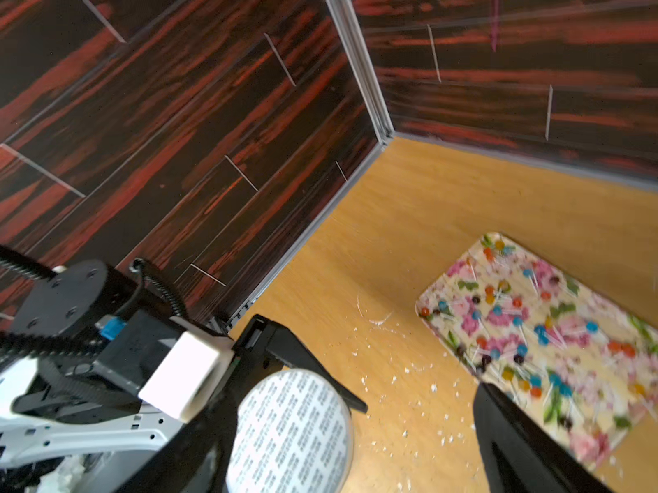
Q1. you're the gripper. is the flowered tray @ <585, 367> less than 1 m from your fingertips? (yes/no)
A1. Yes

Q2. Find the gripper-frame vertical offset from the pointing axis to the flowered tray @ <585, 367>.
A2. Down by 0.224 m

